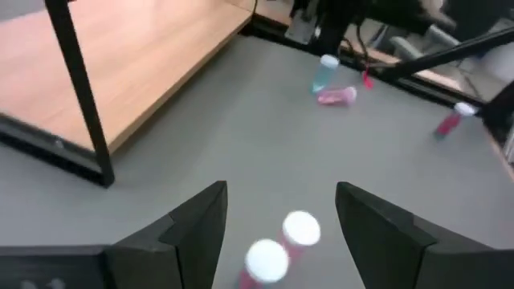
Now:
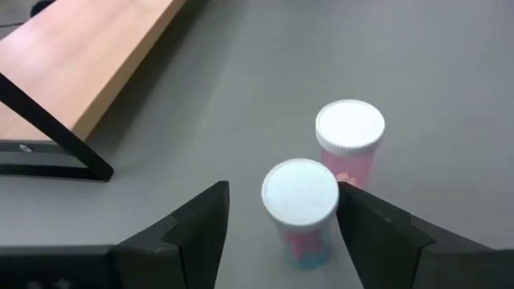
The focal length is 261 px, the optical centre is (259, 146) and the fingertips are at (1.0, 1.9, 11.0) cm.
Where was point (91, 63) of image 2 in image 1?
[129, 84]
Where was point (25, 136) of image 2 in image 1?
[64, 134]
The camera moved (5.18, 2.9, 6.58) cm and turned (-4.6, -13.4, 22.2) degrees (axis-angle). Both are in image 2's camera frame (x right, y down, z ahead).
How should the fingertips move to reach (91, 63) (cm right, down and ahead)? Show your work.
Same point in image 1: (129, 84)
Lens distortion: small
Without the rotation = (129, 84) rotated by (4.6, 13.4, -22.2) degrees = (180, 108)
Shift in x = 180 - 91 = 89 px
Pixels from centre = 180 - 259 = -79 px
Depth = (focal length · move right - pixels from centre · move ahead) / shift = (261 · 5.18 - (-79) · 6.58) / 89 = (1351.98 - (-519.82)) / 89 = 1871.8 / 89 = 21.0 cm
Right of the camera = (x - centre x) · depth / focal length = (91 - 259) · 21.0 / 261 = -13.5 cm
Down from the camera = (y - centre y) · depth / focal length = (63 - 146) · 21.0 / 261 = -6.7 cm
From the fingertips = (right, down, depth) - fingertips = (-13.5, -6.7, 21.0) - (1.0, 1.9, 11.0) = (-14.5, -8.6, 10.0) cm
Between the fingers? no
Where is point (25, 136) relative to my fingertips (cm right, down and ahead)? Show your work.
Same point in image 1: (64, 134)
Lens distortion: small
Without the rotation = (64, 134) rotated by (4.6, 13.4, -22.2) degrees = (150, 171)
Shift in x = 150 - 25 = 125 px
Pixels from centre = 150 - 259 = -109 px
Depth = (focal length · move right - pixels from centre · move ahead) / shift = (261 · 5.18 - (-109) · 6.58) / 125 = (1351.98 - (-717.22)) / 125 = 2069.2 / 125 = 16.6 cm
Right of the camera ≈ -15.1 cm
Down from the camera ≈ -0.6 cm
From the fingertips = (right, down, depth) - fingertips = (-15.1, -0.6, 16.6) - (1.0, 1.9, 11.0) = (-16.1, -2.5, 5.6) cm
Between the fingers? no
